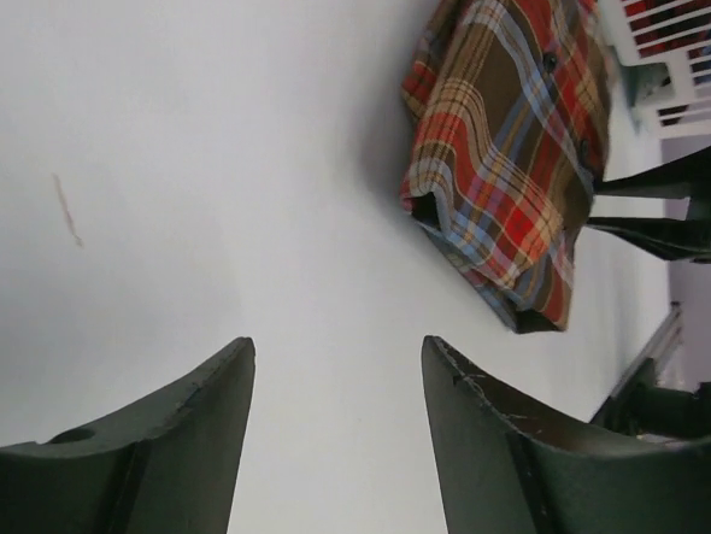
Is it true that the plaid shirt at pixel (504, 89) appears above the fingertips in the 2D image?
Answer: Yes.
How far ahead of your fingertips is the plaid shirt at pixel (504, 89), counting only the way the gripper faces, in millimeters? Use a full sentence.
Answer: For the fingertips to be even with the plaid shirt at pixel (504, 89), the arm must advance 184 millimetres.
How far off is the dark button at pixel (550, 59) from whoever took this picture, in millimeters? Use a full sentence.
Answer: The depth of the dark button at pixel (550, 59) is 301 millimetres.
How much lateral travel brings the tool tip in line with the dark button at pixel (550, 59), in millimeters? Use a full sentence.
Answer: Seen from the wrist camera, the dark button at pixel (550, 59) is offset from the fingertips by 139 millimetres to the right.
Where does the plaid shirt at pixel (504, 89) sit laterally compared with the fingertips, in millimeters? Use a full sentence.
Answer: Laterally, the plaid shirt at pixel (504, 89) lies away from the gripper tips by 98 millimetres to the right.
